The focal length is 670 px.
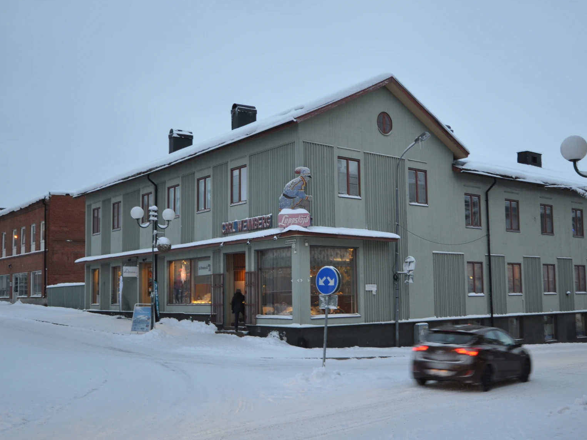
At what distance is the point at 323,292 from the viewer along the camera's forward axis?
16.4 metres

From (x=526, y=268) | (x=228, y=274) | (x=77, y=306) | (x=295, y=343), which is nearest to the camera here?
(x=295, y=343)

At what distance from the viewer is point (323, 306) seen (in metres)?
17.2

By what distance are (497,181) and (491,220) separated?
202 centimetres

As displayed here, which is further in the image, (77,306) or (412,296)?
(77,306)

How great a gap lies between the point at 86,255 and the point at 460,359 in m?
29.4

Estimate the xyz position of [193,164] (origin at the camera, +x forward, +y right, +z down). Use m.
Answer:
(29.10, -4.33, -2.39)

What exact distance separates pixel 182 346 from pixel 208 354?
245 centimetres

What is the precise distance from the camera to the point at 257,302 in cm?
2484

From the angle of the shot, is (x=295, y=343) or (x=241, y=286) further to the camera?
(x=241, y=286)

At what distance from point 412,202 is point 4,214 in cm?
3885

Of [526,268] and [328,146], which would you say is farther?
[526,268]

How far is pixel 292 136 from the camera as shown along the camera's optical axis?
23.8 metres

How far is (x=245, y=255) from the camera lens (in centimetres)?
2603

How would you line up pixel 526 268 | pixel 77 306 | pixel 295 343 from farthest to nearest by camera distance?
pixel 77 306
pixel 526 268
pixel 295 343

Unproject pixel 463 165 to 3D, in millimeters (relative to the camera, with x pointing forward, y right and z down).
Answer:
(29039, 7444, -2404)

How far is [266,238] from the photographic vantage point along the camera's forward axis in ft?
78.1

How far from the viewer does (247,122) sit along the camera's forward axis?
31.5 m

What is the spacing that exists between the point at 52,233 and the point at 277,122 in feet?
90.9

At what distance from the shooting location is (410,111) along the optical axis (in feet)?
90.3

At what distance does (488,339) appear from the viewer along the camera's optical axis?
1387 cm

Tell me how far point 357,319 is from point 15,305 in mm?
28899

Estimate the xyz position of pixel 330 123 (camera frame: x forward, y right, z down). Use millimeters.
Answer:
(24543, 1367, -3539)
